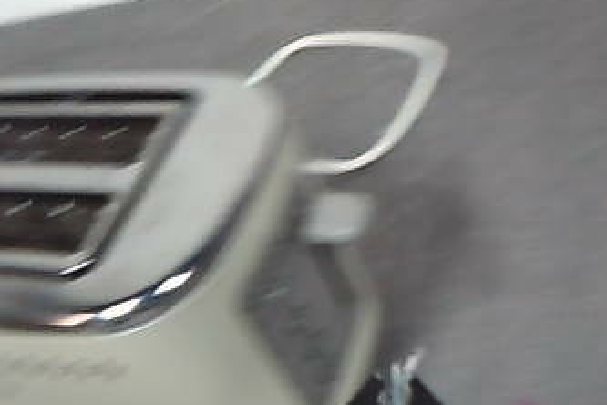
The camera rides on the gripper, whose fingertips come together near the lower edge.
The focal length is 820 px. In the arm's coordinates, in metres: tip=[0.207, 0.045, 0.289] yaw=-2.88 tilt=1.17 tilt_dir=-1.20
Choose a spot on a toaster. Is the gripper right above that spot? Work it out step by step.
Toaster: pixel (95, 270)
Spot straight below the gripper: below the image
Error right in the image ≈ -0.150 m
Error up in the image ≈ 0.143 m
Image right, in the arm's axes = (cos(yaw), sin(yaw)) = (cos(-2.88), sin(-2.88)) = (-0.966, -0.259)
Image up, in the arm's axes = (-sin(yaw), cos(yaw)) = (0.259, -0.966)
Move = error right · image right + error up · image up = -0.150 · (-0.966, -0.259) + 0.143 · (0.259, -0.966) = (0.182, -0.099) m
New position = tip + move = (0.207, 0.045) + (0.182, -0.099) = (0.389, -0.054) m
Length of the move = √(0.182² + (-0.099)²) = 0.207 m
Lined up (within 0.02 m)? 0.207 ≥ 0.02, so no
